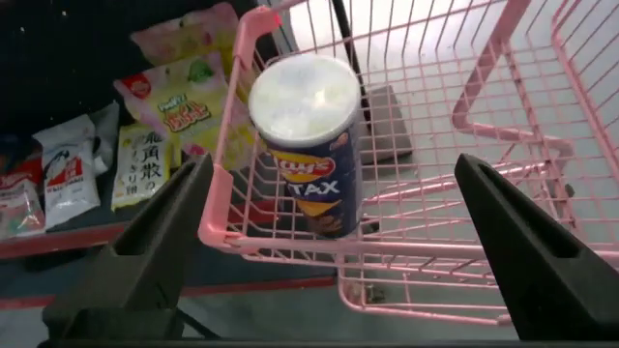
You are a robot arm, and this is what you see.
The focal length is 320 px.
Q: What's the depth of the can at (309, 145) in this frame? [cm] Reply in plain English.
A: Seen from the camera, the can at (309, 145) lies at a depth of 17.9cm.
Q: What's the depth of the spot at (453, 252) in this frame? [cm] Reply in plain English.
A: Seen from the camera, the spot at (453, 252) lies at a depth of 20.8cm.
Q: What's the depth of the spot at (18, 277) in this frame? [cm] Reply in plain English.
A: Seen from the camera, the spot at (18, 277) lies at a depth of 114.6cm.
Q: What's the depth of the spot at (222, 52) in this frame? [cm] Reply in plain English.
A: Seen from the camera, the spot at (222, 52) lies at a depth of 49.2cm.
Q: What's the depth of the spot at (130, 208) in this frame? [cm] Reply in plain English.
A: Seen from the camera, the spot at (130, 208) lies at a depth of 59.4cm.
